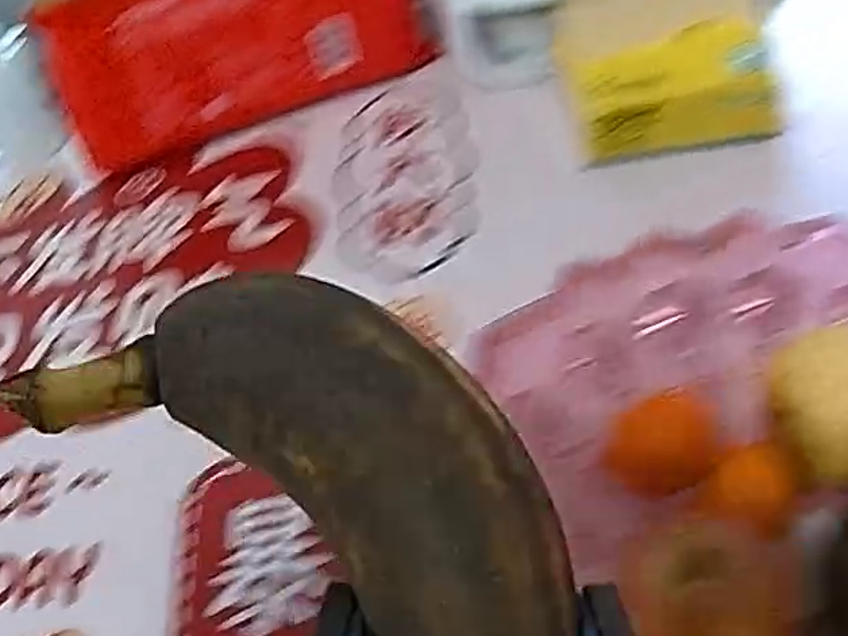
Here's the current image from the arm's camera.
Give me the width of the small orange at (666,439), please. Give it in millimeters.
47 millimeters.

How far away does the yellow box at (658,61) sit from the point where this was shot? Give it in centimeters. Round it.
48 centimeters.

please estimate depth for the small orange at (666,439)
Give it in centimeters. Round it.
31 centimeters.

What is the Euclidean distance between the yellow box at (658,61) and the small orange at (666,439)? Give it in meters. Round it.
0.29 meters.

